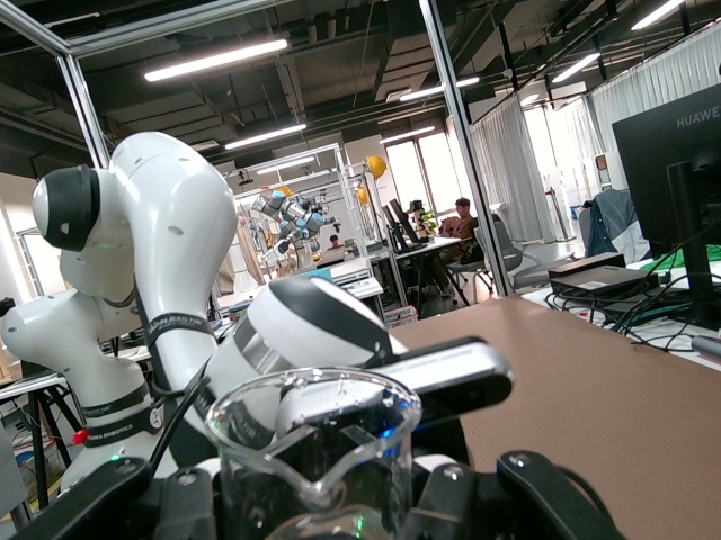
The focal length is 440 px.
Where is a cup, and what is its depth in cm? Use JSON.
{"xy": [311, 441], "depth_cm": 11.5}
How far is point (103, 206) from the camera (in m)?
0.512
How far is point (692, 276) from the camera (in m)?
0.860
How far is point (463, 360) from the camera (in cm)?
21.2
